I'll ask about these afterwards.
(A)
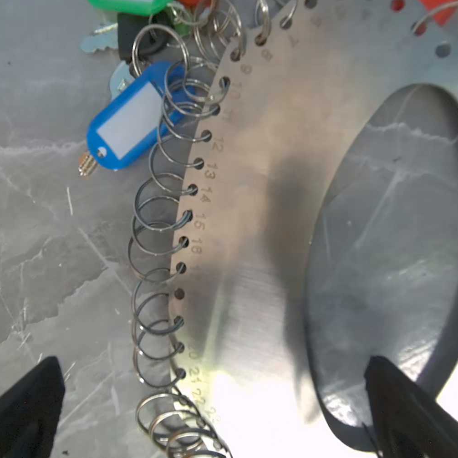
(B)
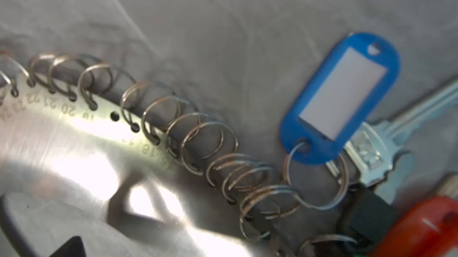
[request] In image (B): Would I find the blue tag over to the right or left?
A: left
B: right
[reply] B: right
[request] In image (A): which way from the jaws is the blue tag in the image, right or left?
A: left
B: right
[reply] A: left
